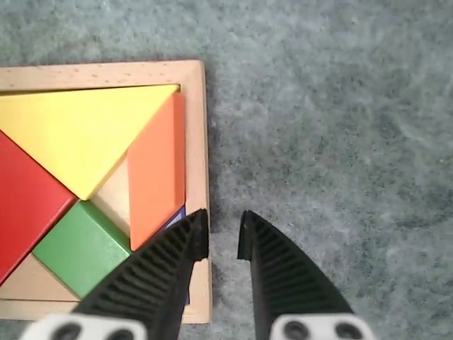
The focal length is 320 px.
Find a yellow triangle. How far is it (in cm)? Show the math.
Location: (76, 132)
Edge pixels: (88, 89), (94, 191)
Span in the image = sqrt((94 - 88)**2 + (191 - 89)**2) = 102 px
Actual span ~ 4.7 cm
Depth = focal length * actual span / span in the image = 320 * 4.7 / 102 = 14.7 cm
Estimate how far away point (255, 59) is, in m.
0.146
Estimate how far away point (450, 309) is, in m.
0.154
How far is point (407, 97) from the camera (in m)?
0.143
